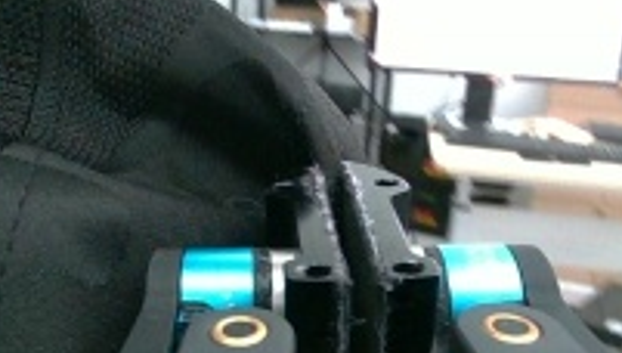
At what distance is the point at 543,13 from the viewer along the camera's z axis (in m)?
1.715

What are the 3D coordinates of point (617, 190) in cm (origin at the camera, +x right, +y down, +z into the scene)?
(61.7, 2.9, 140.7)

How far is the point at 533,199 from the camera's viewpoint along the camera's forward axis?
2.003 meters

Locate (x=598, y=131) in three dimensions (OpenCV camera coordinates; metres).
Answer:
(0.747, -0.116, 1.815)

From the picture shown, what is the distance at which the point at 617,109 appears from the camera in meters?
2.388

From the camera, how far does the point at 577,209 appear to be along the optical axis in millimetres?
1944

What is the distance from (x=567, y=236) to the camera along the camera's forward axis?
189.1 centimetres

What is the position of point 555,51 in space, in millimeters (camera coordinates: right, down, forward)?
(606, -312, 1734)

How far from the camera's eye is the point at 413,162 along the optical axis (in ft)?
9.452

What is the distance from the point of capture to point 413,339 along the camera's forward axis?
0.294ft

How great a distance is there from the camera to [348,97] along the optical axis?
3.145m

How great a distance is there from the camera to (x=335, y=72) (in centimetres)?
323.3
